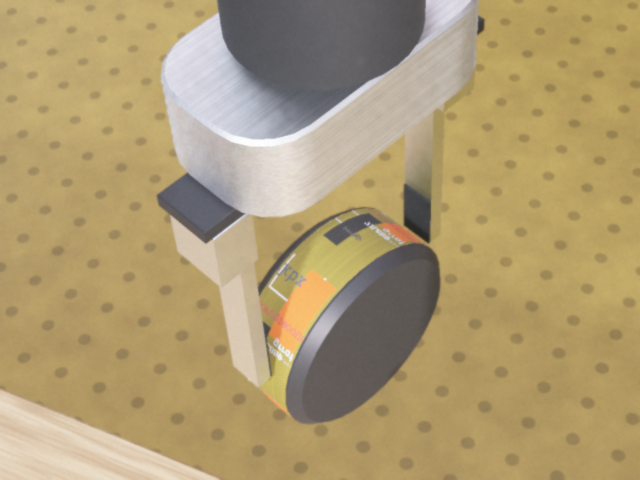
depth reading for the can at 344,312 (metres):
0.499
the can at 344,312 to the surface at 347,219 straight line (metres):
0.040
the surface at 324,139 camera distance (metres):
0.400
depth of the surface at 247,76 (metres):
0.406
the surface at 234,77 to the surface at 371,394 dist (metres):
0.196
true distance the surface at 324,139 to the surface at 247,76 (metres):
0.030
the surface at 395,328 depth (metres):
0.540
